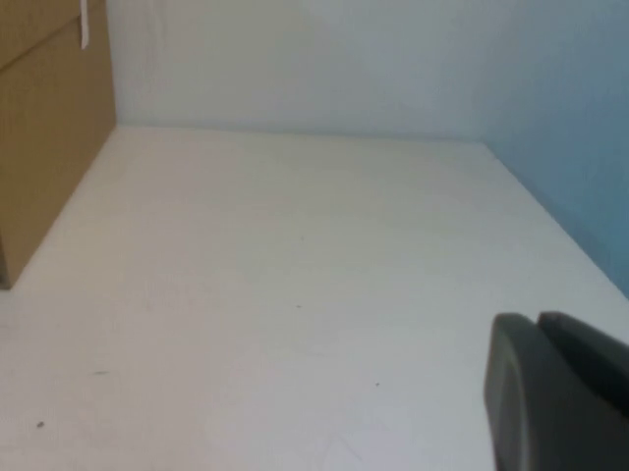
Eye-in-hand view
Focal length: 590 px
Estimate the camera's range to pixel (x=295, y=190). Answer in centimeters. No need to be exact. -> Looks like 62 centimeters.
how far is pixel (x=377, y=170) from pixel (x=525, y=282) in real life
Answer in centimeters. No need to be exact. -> Straight line: 24 centimeters.
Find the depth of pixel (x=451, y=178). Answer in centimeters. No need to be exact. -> About 68 centimeters.
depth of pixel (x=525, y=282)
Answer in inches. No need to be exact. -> 20 inches or so.
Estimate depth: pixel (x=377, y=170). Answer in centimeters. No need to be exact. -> Looks like 68 centimeters.
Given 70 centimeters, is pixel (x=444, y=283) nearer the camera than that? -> yes
